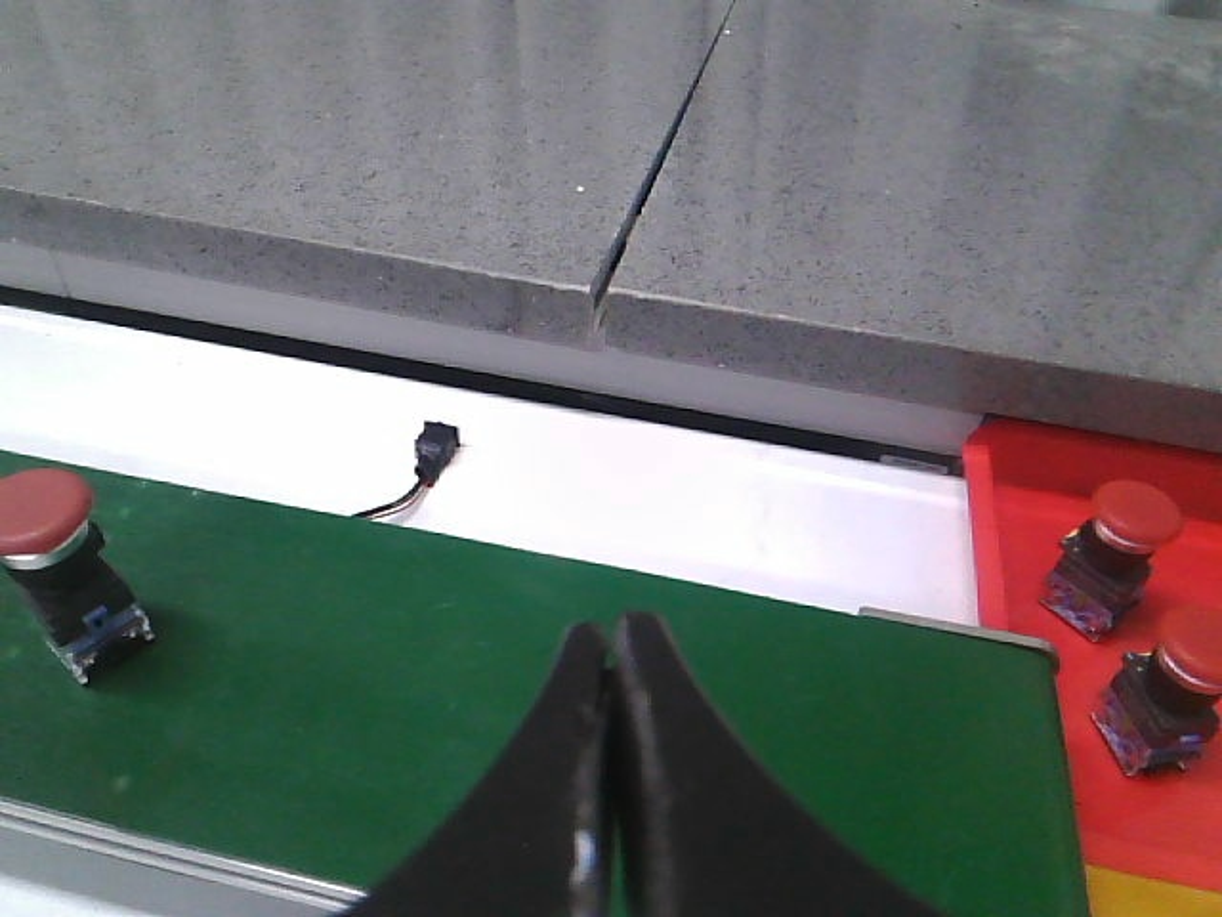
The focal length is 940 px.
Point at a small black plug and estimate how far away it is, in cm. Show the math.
Position in the image: (440, 440)
Endpoints: (420, 476), (446, 425)
Size in pixels = √((446 - 420)² + (476 - 425)²) = 57 px
Real size ≈ 3.4 cm
Depth = focal length · real size / size in pixels = 940 · 3.4 / 57 = 56.1 cm
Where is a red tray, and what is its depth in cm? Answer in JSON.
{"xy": [1033, 472], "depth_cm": 52.8}
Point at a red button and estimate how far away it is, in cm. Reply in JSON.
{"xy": [44, 501], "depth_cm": 31.2}
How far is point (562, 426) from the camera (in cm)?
56.7
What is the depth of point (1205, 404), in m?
0.47
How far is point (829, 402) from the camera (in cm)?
53.9
